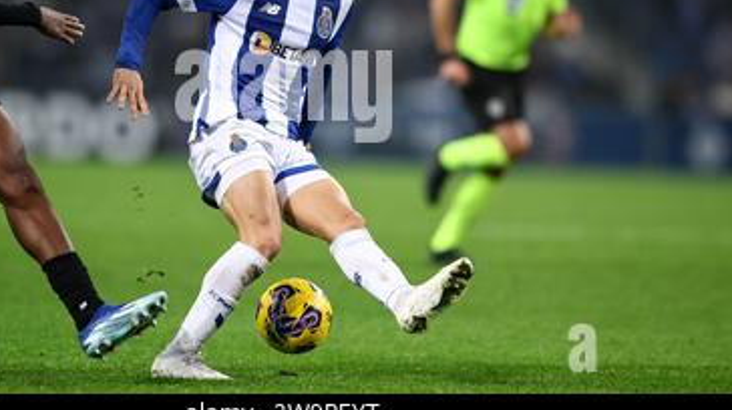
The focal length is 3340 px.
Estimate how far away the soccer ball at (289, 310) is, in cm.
1310.9
